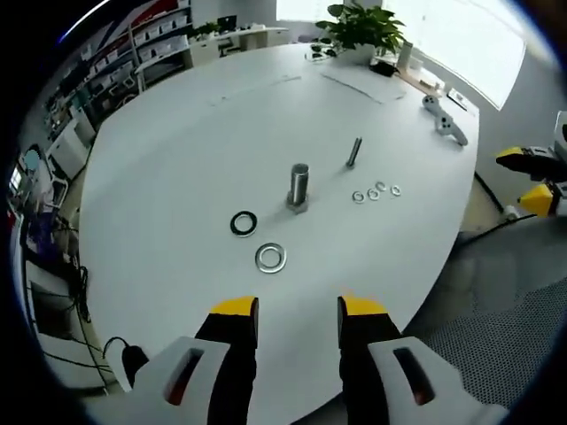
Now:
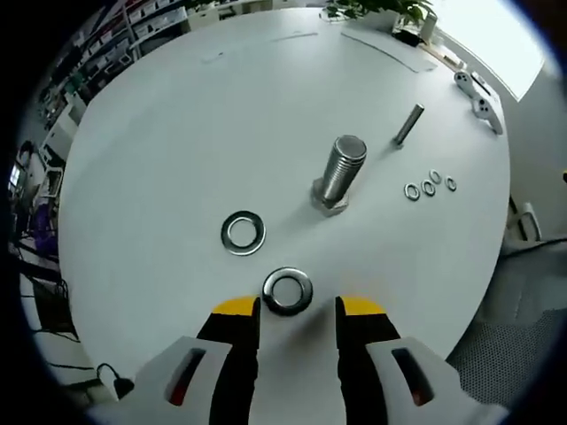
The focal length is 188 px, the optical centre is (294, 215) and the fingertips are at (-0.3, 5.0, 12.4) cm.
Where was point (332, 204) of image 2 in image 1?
[297, 206]
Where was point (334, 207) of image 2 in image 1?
[298, 208]
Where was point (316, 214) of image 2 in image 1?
[289, 213]
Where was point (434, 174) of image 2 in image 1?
[380, 184]
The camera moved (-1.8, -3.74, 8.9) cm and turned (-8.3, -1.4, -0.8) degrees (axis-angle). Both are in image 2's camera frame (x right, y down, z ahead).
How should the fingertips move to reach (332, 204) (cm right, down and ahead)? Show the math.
Match in image 1: (297, 206)
Lens distortion: small
Corrected for the turn = (297, 206) rotated by (8.3, 1.4, 0.8) degrees = (302, 178)
Disparity in x = 302 - 332 = -30 px
Pixels from centre = 302 - 294 = 8 px
Depth = (focal length * move right - pixels from centre * move ahead) / disparity = (188 * (-1.8) - 8 * 8.9) / (-30) = (-338.4 - 71.2) / (-30) = -409.6 / (-30) = 13.7 cm
Right of the camera = (x - centre x) * depth / focal length = (332 - 294) * 13.7 / 188 = 2.8 cm
Down from the camera = (y - centre y) * depth / focal length = (204 - 215) * 13.7 / 188 = -0.8 cm
Offset = (right, down, depth) - fingertips = (2.8, -0.8, 13.7) - (-0.3, 5.0, 12.4) = (3.1, -5.8, 1.3) cm
Between the fingers? no
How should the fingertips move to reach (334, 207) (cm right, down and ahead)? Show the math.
Match in image 1: (298, 208)
Lens distortion: small
Corrected for the turn = (298, 208) rotated by (8.3, 1.4, 0.8) degrees = (303, 180)
Disparity in x = 303 - 334 = -31 px
Pixels from centre = 303 - 294 = 9 px
Depth = (focal length * move right - pixels from centre * move ahead) / disparity = (188 * (-1.8) - 9 * 8.9) / (-31) = (-338.4 - 80.1) / (-31) = -418.5 / (-31) = 13.5 cm
Right of the camera = (x - centre x) * depth / focal length = (334 - 294) * 13.5 / 188 = 2.9 cm
Down from the camera = (y - centre y) * depth / focal length = (207 - 215) * 13.5 / 188 = -0.6 cm
Offset = (right, down, depth) - fingertips = (2.9, -0.6, 13.5) - (-0.3, 5.0, 12.4) = (3.2, -5.6, 1.1) cm
Between the fingers? no
